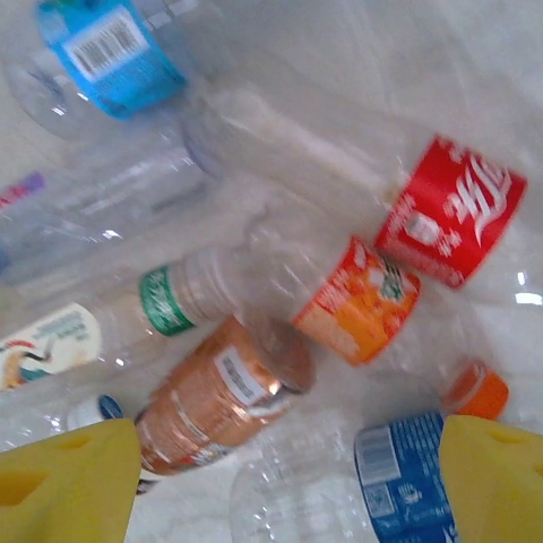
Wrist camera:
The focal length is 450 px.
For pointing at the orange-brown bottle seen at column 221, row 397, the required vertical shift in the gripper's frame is down.
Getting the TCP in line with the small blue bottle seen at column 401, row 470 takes 5.3 cm right and 9.9 cm down.
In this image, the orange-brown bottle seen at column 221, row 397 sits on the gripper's left.
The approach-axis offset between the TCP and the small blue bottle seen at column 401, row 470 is 7.5 cm.
